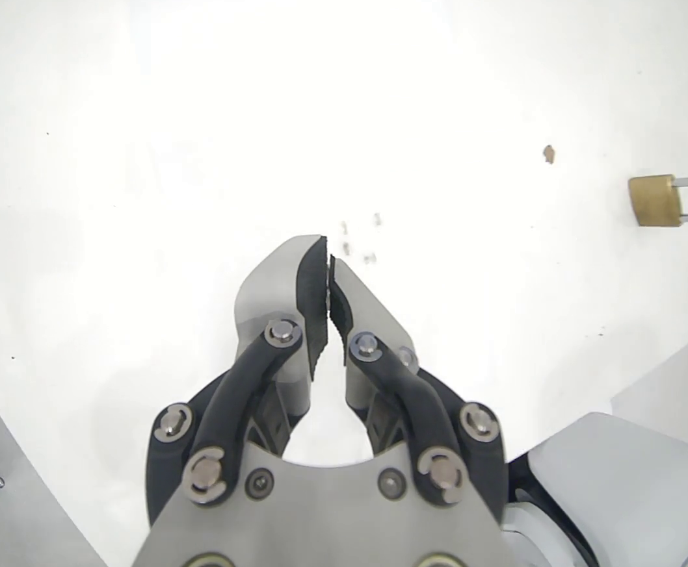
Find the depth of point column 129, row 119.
About 161 mm.

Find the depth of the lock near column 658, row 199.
About 245 mm.

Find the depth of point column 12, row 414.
About 173 mm.

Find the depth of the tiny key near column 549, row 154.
About 236 mm.

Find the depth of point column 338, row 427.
About 227 mm.

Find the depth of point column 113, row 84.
About 156 mm.

